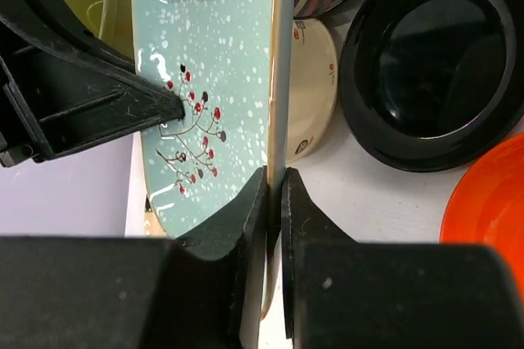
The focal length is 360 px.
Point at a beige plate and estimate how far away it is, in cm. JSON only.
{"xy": [313, 65], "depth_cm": 34.9}
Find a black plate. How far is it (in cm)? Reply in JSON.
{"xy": [445, 52], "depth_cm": 23.9}
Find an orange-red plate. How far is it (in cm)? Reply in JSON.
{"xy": [518, 202], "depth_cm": 20.0}
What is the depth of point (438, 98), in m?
0.240
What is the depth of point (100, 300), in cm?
3.1
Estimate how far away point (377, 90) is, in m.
0.279
